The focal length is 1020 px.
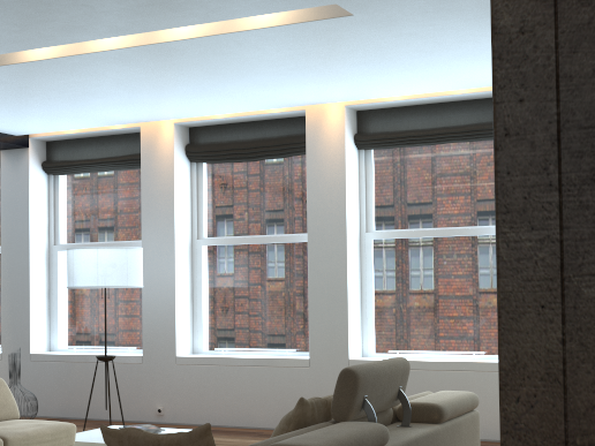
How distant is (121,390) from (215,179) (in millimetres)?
2349

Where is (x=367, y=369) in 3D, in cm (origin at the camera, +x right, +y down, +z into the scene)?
(33, 70, 489)

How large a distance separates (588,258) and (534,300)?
0.10 meters

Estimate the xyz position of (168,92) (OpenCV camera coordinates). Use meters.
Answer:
(-1.09, -1.10, 8.66)

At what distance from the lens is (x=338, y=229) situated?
9.41 meters

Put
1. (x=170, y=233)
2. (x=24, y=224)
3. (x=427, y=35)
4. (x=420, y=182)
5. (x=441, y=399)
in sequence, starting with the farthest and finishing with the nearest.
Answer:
(x=24, y=224) > (x=170, y=233) > (x=420, y=182) > (x=427, y=35) > (x=441, y=399)

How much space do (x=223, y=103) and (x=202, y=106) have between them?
251mm

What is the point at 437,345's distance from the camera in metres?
9.29

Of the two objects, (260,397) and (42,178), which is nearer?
(260,397)

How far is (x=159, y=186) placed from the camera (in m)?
10.2

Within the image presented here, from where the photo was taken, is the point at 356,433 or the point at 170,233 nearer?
the point at 356,433

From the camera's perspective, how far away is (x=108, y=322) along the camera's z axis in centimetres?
1083

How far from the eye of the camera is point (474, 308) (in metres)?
9.17

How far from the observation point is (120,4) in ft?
19.7

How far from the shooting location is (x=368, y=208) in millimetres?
9679

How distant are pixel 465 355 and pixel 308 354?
154 centimetres

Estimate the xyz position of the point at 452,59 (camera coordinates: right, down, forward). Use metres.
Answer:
(1.14, -1.21, 7.62)

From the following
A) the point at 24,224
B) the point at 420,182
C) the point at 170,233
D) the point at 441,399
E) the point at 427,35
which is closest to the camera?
the point at 441,399

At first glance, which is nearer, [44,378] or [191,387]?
[191,387]

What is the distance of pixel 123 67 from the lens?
7.66 meters

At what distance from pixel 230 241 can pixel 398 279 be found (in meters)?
1.81

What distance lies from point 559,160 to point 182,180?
8.85m

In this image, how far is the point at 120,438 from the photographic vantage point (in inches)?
165
